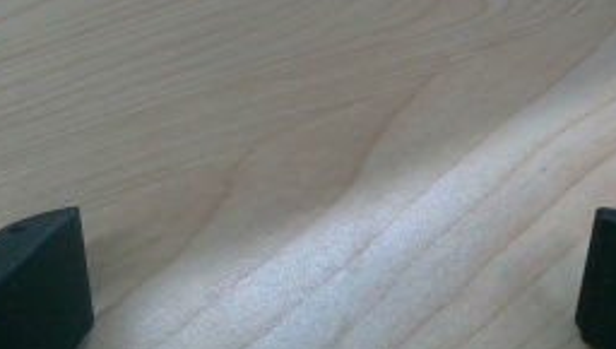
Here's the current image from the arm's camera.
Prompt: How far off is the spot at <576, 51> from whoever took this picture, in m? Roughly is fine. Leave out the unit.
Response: 0.16

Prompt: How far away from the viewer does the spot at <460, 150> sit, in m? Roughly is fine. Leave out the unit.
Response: 0.13

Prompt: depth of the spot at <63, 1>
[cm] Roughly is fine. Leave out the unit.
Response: 17

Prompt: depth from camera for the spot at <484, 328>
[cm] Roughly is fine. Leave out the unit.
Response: 10

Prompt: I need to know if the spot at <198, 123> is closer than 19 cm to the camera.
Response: Yes.

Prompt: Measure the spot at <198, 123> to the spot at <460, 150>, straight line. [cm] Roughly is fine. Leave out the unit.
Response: 7

